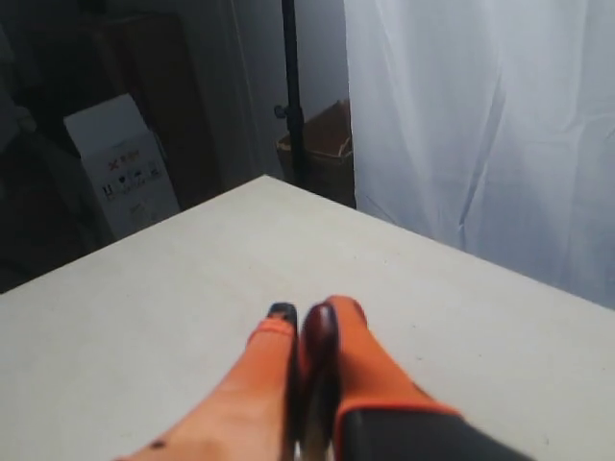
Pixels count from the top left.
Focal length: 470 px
**Question:** For pixel [37, 237] and pixel [130, 294], which is farther from the camera?
**Answer:** Pixel [37, 237].

**Question:** Find the depth of pixel [400, 171].
**Answer:** 67.0 centimetres.

**Question:** Pixel [151, 157] — depth?
**Answer:** 133.8 centimetres.

**Question:** What is the depth value of pixel [197, 318]?
**Answer:** 44.9 centimetres.

**Question:** 80 centimetres — is pixel [198, 171] closer than that to the camera?
**Answer:** No.

